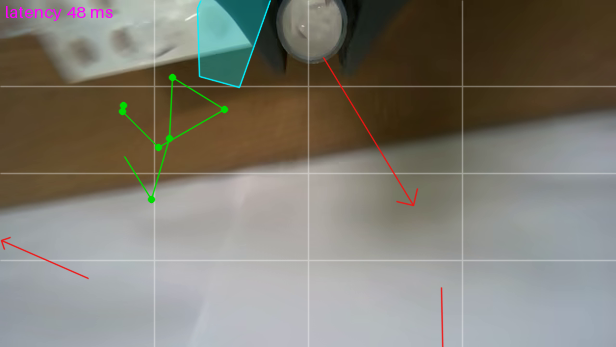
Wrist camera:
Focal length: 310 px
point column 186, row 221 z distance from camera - 299 millimetres
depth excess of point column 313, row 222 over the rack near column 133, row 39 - 62 millimetres
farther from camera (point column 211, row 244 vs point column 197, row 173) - point column 197, row 173
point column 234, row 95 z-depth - 314 millimetres
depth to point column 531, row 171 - 255 millimetres
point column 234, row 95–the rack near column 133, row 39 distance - 121 millimetres
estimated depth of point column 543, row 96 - 307 millimetres
